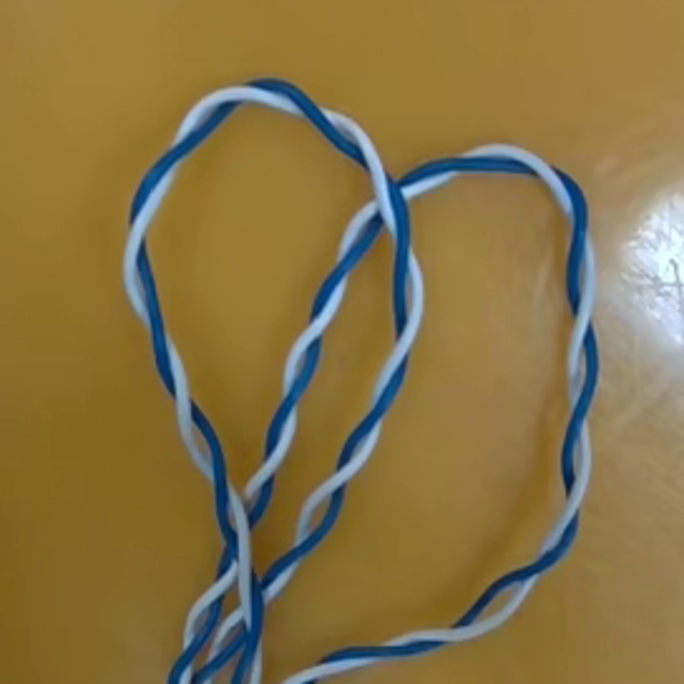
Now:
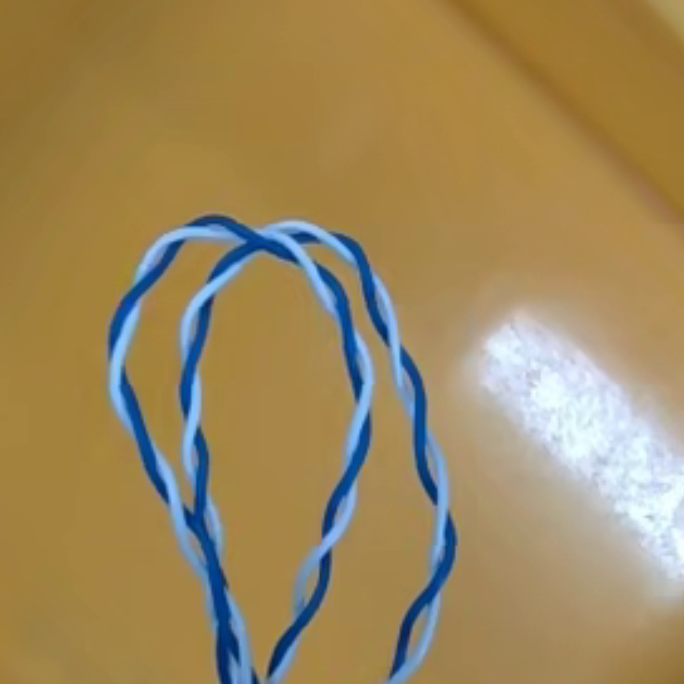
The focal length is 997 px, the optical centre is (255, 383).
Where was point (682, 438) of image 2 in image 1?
out of view
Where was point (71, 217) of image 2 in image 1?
out of view
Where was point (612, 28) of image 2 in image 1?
out of view
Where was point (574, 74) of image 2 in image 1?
out of view
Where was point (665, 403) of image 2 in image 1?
out of view
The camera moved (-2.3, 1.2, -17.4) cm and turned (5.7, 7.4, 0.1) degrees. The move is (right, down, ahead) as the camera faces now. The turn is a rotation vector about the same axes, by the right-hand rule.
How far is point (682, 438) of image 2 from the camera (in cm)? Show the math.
In image 1: out of view, so can't triangulate
Depth by eye ≈ 28.6 cm
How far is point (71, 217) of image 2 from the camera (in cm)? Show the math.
In image 1: out of view, so can't triangulate
Depth by eye ≈ 25.2 cm
